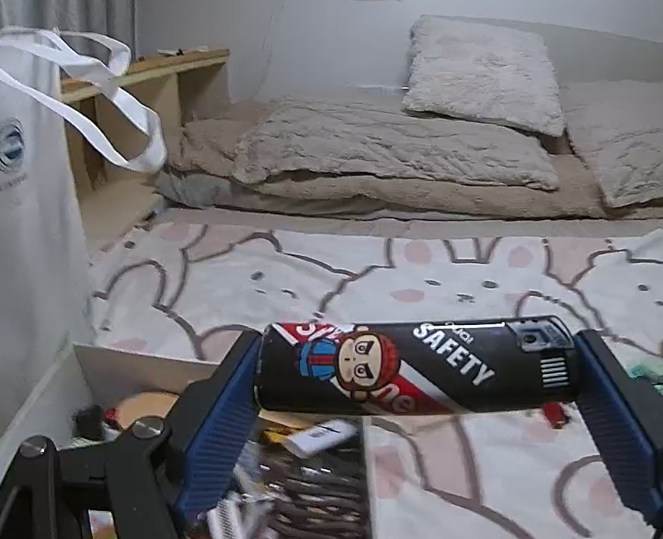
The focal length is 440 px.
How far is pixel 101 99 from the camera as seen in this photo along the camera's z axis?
936 millimetres

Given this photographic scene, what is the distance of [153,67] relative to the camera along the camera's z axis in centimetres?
79.8

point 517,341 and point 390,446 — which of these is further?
point 390,446

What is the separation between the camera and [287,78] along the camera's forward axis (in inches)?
47.35

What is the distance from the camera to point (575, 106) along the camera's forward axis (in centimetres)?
94.7

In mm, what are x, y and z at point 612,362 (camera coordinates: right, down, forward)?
(63, 23, 85)

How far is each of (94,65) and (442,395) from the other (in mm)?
329

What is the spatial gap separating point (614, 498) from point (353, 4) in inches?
48.62

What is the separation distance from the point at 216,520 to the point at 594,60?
137.6 centimetres

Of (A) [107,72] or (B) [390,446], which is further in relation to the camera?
(B) [390,446]

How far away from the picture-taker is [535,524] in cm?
29.9

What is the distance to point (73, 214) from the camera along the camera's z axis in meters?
0.454

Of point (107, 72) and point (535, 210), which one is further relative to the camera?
point (535, 210)

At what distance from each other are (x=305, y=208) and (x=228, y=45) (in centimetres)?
67.2

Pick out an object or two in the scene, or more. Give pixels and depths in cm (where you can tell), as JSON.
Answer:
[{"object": "white box", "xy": [373, 504]}, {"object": "black lighter", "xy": [420, 364], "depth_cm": 10.3}]

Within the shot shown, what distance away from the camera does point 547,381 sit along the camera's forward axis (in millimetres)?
95

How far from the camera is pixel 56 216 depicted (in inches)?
15.94

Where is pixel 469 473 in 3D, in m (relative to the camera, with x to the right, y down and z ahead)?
(0.117, 0.191, 0.363)
